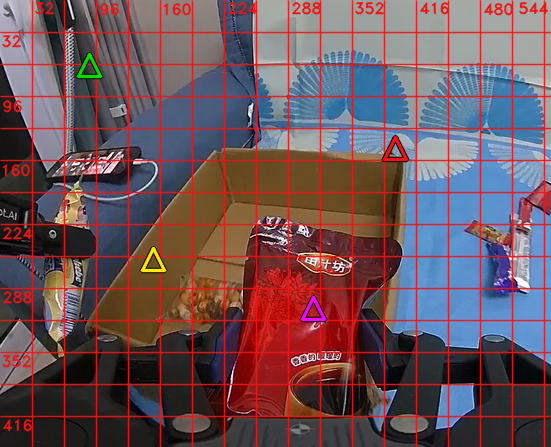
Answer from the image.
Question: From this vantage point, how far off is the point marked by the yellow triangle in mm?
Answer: approximately 429 mm

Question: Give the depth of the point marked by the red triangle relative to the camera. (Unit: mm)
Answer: approximately 711 mm

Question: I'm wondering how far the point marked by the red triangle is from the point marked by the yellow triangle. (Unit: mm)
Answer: approximately 519 mm

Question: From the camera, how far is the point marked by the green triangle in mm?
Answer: approximately 826 mm

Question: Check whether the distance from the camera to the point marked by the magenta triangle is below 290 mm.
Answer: yes

